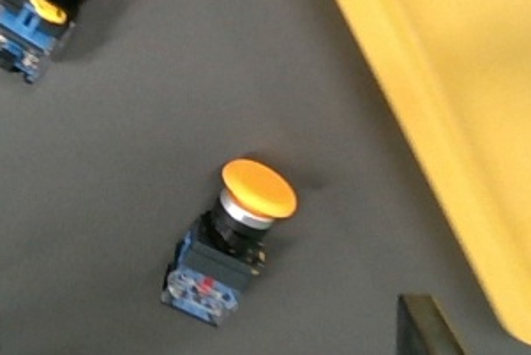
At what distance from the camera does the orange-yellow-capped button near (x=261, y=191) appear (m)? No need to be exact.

0.32 m

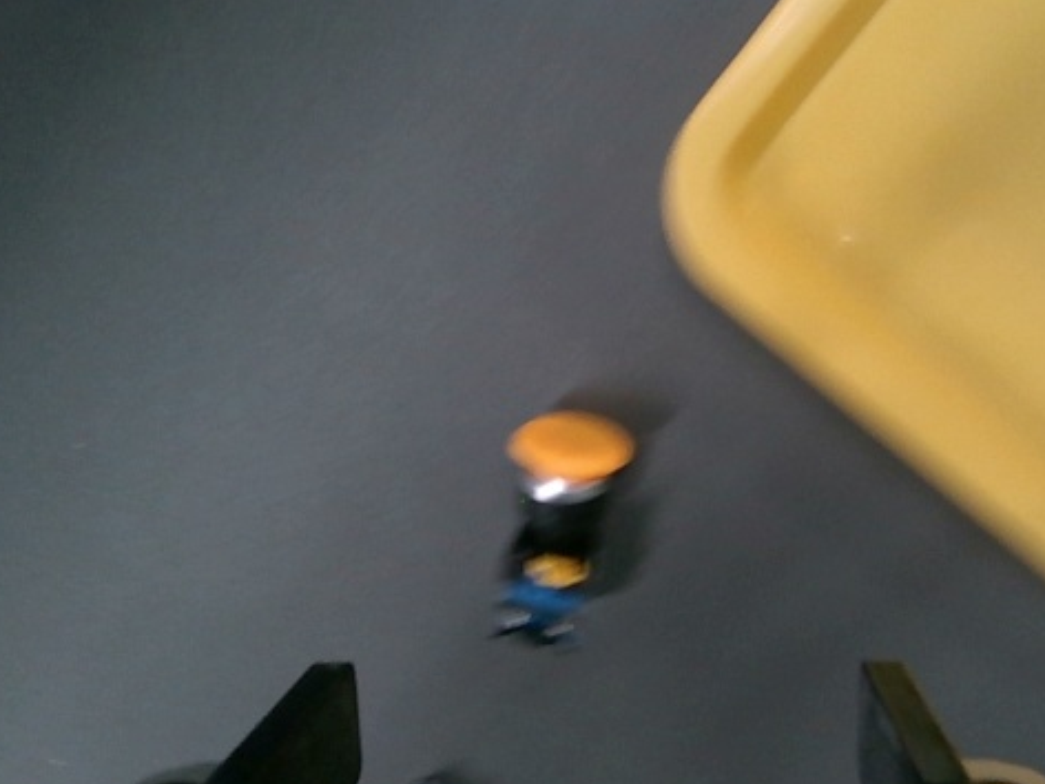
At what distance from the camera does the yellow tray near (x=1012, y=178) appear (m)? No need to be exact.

0.27 m

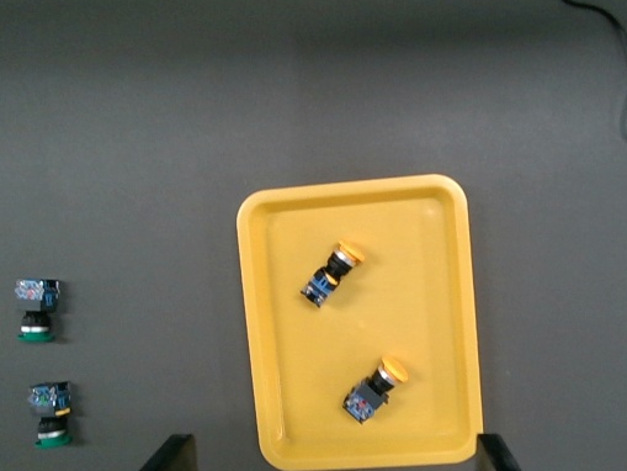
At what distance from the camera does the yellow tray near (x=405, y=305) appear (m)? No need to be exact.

0.57 m

